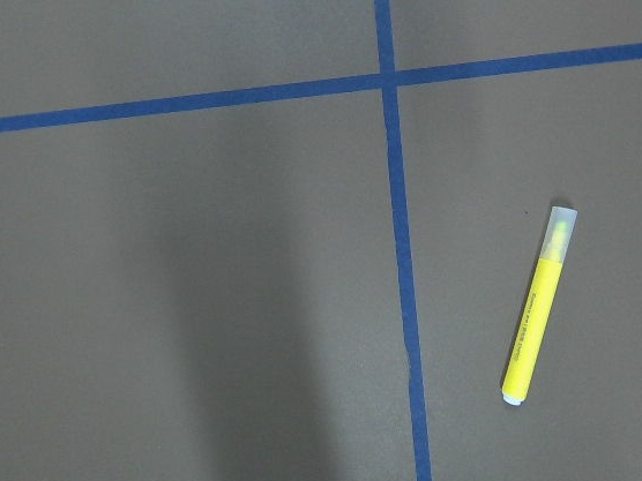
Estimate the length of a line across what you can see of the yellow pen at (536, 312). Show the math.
Physical size ≈ 13.4 cm
Edges: (510, 404), (566, 208)
Apparent size = √((566 - 510)² + (404 - 208)²) = 204 px
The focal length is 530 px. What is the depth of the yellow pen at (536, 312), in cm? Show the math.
Depth = focal length · physical size / apparent size = 530 · 13.4 / 204 = 34.8 cm
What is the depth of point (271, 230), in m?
0.366
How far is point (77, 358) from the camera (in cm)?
38.0
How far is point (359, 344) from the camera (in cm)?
36.7
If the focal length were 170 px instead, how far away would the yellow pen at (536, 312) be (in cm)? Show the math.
Depth = focal length · physical size / apparent size = 170 · 13.4 / 204 = 11.2 cm
